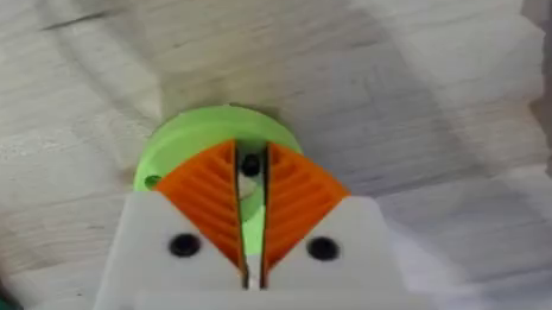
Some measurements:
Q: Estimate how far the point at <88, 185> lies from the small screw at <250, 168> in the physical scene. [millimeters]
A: They're about 92 millimeters apart.
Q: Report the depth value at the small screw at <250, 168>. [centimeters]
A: 21.6 centimeters, roughly.
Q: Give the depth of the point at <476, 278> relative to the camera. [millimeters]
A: Depth: 295 millimeters.
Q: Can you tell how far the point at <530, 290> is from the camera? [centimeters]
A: Close to 30.5 centimeters.
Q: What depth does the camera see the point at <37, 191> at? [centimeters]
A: Estimated at 23.3 centimeters.
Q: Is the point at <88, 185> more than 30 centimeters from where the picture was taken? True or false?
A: false
